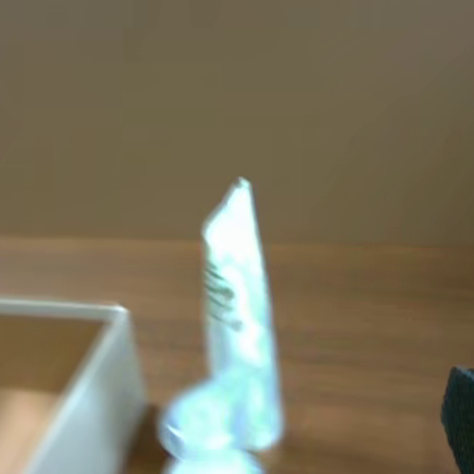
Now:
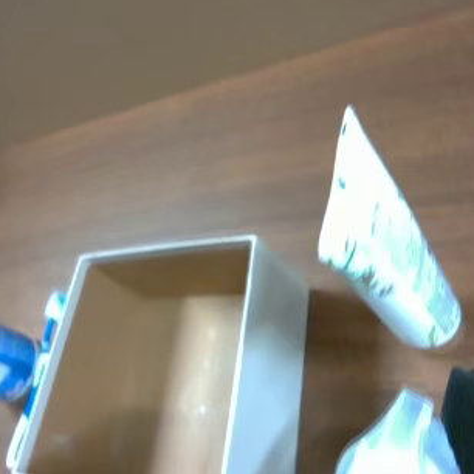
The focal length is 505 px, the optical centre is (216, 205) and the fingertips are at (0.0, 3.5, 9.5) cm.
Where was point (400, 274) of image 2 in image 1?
[250, 321]
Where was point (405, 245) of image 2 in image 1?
[257, 302]
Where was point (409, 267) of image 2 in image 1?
[257, 323]
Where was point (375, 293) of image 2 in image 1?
[227, 324]
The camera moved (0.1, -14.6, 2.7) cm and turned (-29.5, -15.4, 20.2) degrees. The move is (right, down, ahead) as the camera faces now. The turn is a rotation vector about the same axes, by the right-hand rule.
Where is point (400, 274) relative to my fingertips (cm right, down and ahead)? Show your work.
Same point in image 1: (250, 321)
Lens distortion: small
Corrected for the turn = (250, 321) rotated by (29.5, 15.4, -20.2) degrees = (389, 10)
Disparity in y = 10 − 274 = -264 px
Pixels from centre = 10 − 205 = -195 px
Depth = (focal length × move down − pixels from centre × move ahead) / disparity = (505 × (-14.6) − (-195) × 2.7) / (-264) = (-7373 − (-526.5)) / (-264) = -6846.5 / (-264) = 25.9 cm
Right of the camera = (x − centre x) × depth / focal length = (400 − 216) × 25.9 / 505 = 9.4 cm
Down from the camera = (y − centre y) × depth / focal length = (274 − 205) × 25.9 / 505 = 3.5 cm
From the fingertips = (right, down, depth) − fingertips = (9.4, 3.5, 25.9) − (0.0, 3.5, 9.5) = (9.4, 0.0, 16.4) cm
Between the fingers? no
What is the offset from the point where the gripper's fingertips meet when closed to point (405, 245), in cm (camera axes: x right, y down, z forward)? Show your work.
Same point in image 1: (257, 302)
Lens distortion: small
Corrected for the turn = (257, 302) rotated by (29.5, 15.4, -20.2) degrees = (391, -14)
Disparity in y = -14 − 245 = -259 px
Pixels from centre = -14 − 205 = -219 px
Depth = (focal length × move down − pixels from centre × move ahead) / disparity = (505 × (-14.6) − (-219) × 2.7) / (-259) = (-7373 − (-591.3)) / (-259) = -6781.7 / (-259) = 26.2 cm
Right of the camera = (x − centre x) × depth / focal length = (405 − 216) × 26.2 / 505 = 9.8 cm
Down from the camera = (y − centre y) × depth / focal length = (245 − 205) × 26.2 / 505 = 2.1 cm
From the fingertips = (right, down, depth) − fingertips = (9.8, 2.1, 26.2) − (0.0, 3.5, 9.5) = (9.8, -1.4, 16.7) cm
Between the fingers? no
